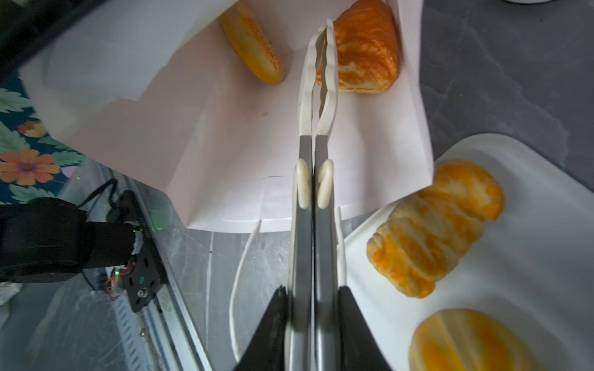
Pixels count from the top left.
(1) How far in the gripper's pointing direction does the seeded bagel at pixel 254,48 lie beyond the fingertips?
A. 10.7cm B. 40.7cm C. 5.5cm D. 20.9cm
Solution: D
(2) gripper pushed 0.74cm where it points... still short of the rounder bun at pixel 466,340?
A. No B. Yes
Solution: B
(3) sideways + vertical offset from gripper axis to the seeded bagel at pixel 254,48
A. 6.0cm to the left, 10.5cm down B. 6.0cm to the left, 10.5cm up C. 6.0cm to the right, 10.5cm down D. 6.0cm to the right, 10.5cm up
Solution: B
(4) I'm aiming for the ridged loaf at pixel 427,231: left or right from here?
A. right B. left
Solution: A
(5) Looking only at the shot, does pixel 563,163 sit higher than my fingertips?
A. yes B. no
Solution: A
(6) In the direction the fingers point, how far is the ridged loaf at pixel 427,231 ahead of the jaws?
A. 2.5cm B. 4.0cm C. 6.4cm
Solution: C
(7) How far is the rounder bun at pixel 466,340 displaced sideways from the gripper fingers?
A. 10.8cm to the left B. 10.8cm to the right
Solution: B
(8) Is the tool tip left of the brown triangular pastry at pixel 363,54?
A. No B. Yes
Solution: B
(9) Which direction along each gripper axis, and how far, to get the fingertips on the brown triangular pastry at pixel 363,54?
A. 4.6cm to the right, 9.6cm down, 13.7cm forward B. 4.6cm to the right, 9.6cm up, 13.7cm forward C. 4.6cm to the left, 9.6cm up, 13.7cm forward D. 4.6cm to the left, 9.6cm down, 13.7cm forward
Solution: B
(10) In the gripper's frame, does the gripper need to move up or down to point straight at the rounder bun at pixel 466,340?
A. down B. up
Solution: A
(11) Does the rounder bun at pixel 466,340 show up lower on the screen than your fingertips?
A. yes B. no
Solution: A
